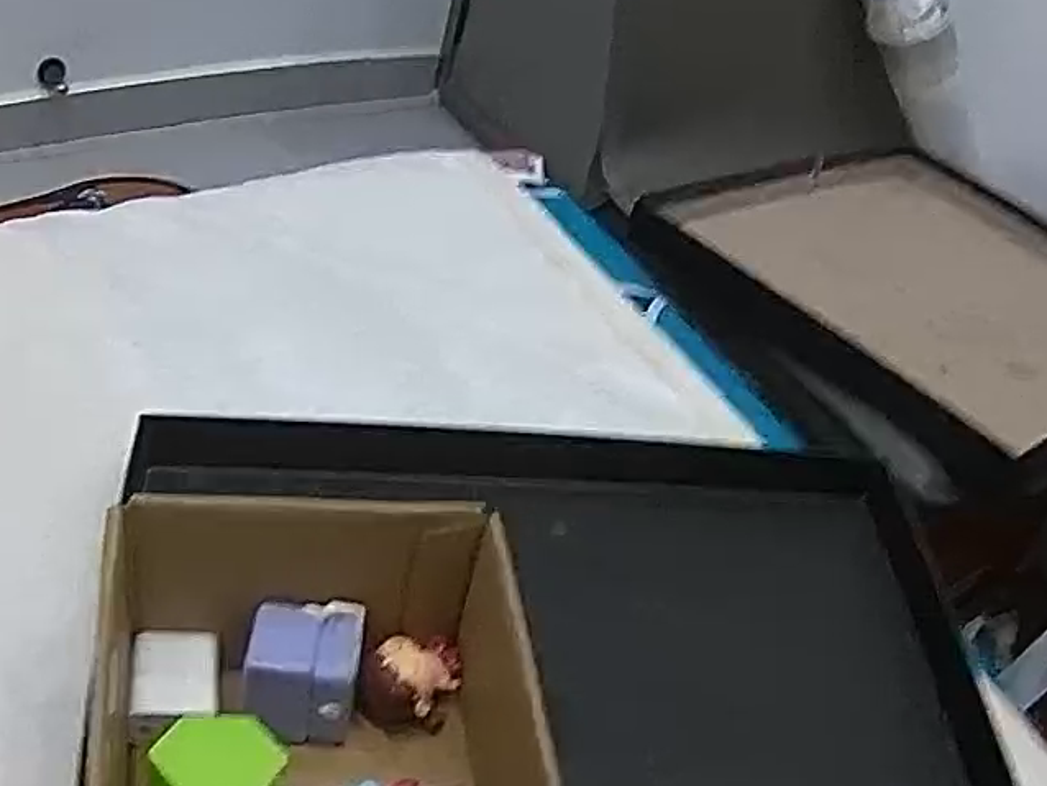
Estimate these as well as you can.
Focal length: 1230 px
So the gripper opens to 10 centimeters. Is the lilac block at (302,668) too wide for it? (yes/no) no
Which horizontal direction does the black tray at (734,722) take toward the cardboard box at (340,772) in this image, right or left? left
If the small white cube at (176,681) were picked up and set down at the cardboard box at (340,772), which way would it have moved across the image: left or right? right
